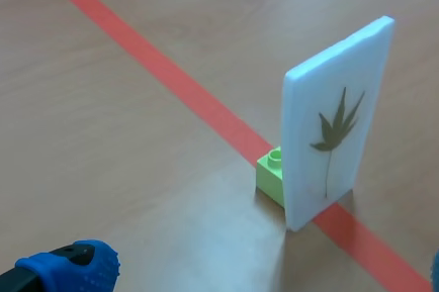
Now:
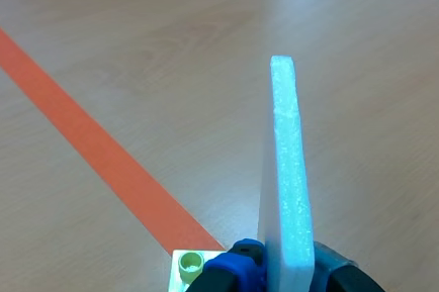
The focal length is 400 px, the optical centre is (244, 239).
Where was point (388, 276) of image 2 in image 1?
[404, 180]
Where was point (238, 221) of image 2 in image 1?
hidden
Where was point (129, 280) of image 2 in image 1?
[218, 174]
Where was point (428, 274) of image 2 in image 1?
[431, 180]
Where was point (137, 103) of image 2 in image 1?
[207, 55]
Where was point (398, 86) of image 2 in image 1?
[413, 55]
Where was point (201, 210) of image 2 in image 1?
[266, 132]
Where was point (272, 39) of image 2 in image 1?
[313, 13]
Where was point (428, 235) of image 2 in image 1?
[432, 157]
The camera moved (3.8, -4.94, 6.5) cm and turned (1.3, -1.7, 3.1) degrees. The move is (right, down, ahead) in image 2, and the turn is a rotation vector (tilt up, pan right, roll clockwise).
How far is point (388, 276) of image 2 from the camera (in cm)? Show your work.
In image 1: (404, 180)
Lens distortion: small
With the camera's turn undone = (404, 180) rotated by (-1.3, 1.7, -3.1) degrees = (414, 180)
Parallax in y = 180 − 276 = -96 px
Pixels from centre = 180 − 239 = -59 px
Depth = (focal length × move down − pixels from centre × move ahead) / parallax = (400 × (-4.94) − (-59) × 6.5) / (-96) = (-1976 − (-383.5)) / (-96) = -1592.5 / (-96) = 16.6 cm
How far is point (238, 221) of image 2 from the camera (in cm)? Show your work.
In image 1: hidden, so can't triangulate
Depth by eye ≈ 18.3 cm
